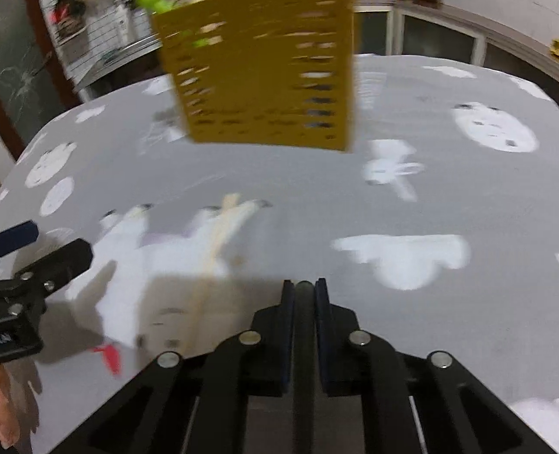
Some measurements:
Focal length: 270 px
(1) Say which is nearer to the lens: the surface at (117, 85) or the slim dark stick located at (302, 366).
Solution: the slim dark stick located at (302, 366)
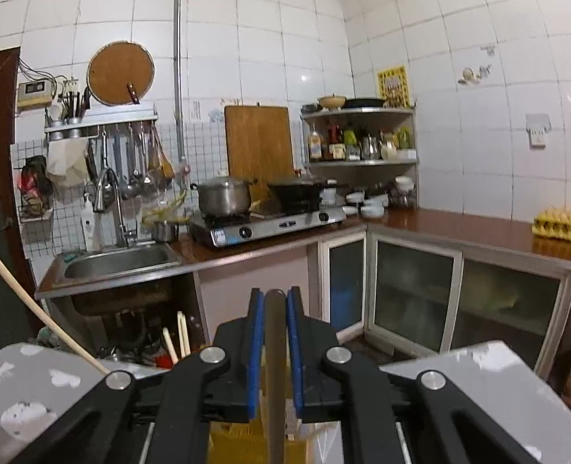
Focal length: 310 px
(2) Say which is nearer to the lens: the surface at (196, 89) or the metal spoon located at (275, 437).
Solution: the metal spoon located at (275, 437)
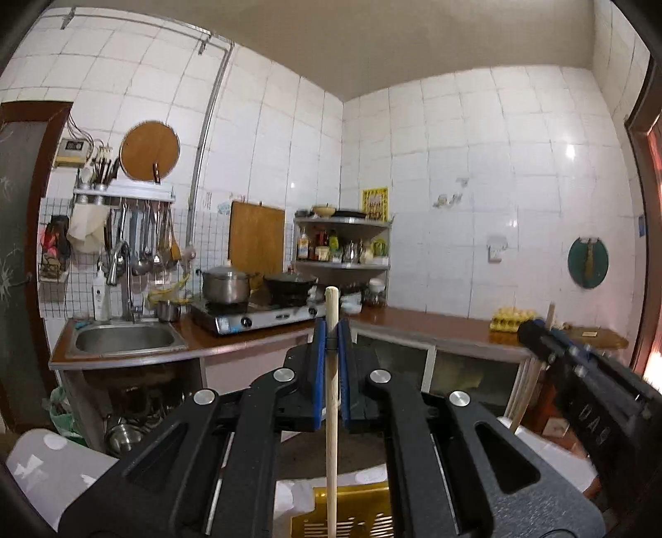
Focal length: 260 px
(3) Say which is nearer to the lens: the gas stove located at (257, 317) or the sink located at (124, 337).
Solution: the sink
